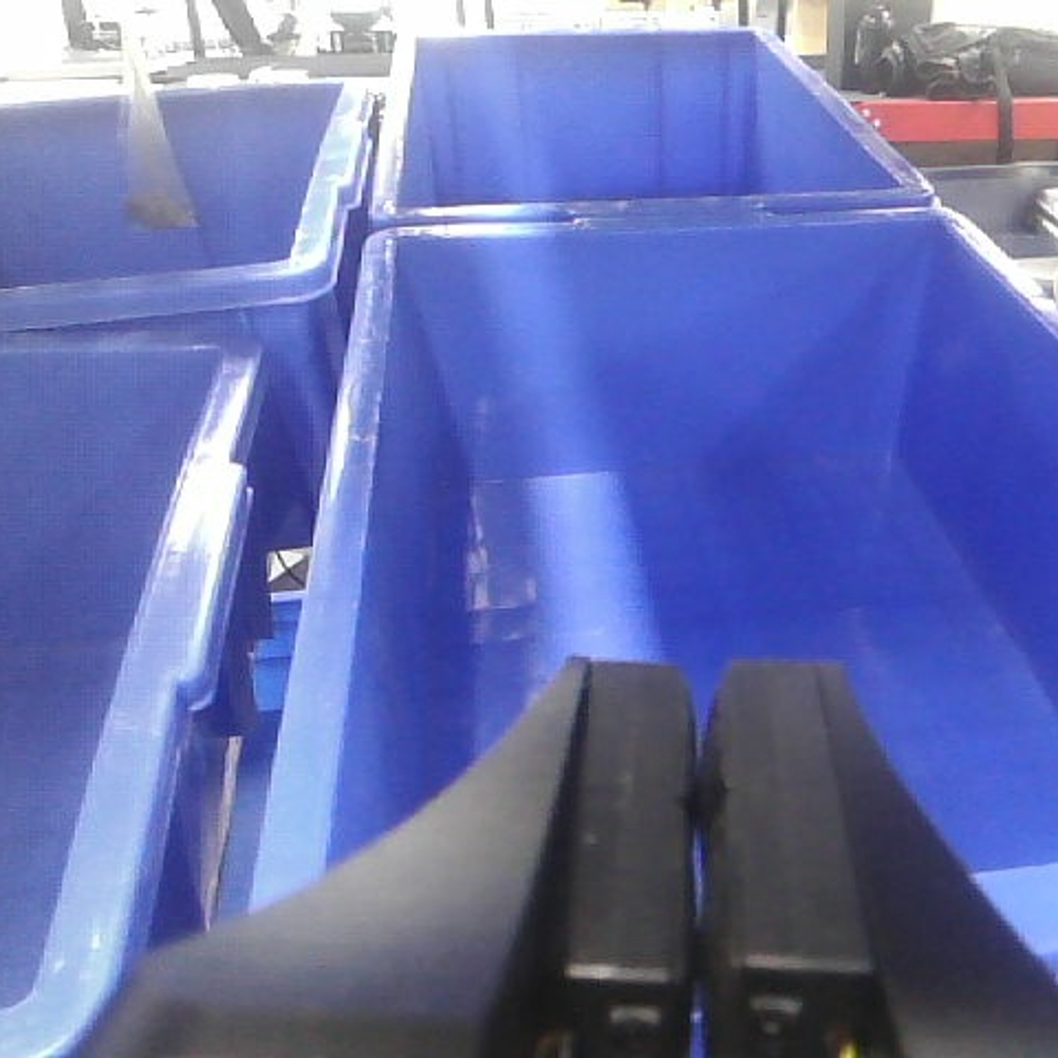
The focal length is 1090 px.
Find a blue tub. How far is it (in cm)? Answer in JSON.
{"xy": [536, 126], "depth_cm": 107.5}
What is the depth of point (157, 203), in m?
0.751
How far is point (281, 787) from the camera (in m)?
0.291
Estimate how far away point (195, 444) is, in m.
0.438
